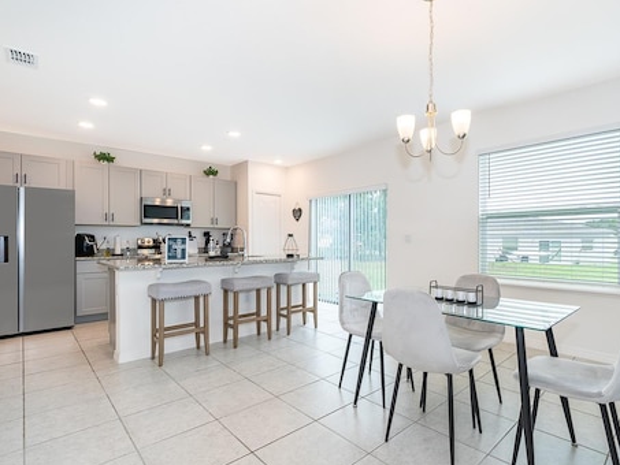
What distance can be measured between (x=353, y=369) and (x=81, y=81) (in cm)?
376

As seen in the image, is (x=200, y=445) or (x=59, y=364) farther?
(x=59, y=364)

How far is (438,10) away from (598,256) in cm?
268

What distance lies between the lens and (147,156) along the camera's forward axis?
6276 millimetres

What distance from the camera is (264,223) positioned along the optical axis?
22.7 feet

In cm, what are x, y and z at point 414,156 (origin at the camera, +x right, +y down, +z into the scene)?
(133, -95, 428)

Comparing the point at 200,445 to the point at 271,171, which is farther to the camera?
the point at 271,171

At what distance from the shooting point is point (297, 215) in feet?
22.2

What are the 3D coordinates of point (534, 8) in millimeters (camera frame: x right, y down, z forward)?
(1491, -1470, 2218)

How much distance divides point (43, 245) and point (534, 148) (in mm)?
5872

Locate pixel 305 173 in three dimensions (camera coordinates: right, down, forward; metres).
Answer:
(-0.03, -1.12, 6.67)

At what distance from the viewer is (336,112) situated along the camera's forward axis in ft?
13.7

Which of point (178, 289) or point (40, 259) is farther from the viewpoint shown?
point (40, 259)

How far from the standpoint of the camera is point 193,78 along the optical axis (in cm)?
346

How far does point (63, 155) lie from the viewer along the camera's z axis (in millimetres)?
5564

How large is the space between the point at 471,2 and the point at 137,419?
348cm

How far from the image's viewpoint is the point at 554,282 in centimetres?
331

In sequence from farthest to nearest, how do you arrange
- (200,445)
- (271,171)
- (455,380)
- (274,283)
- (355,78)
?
(271,171)
(274,283)
(355,78)
(455,380)
(200,445)

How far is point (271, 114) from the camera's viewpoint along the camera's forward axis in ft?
14.1

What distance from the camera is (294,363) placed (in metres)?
3.28

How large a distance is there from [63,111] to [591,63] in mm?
5474

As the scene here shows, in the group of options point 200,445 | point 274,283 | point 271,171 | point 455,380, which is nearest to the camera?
point 200,445

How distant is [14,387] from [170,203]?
11.8 feet
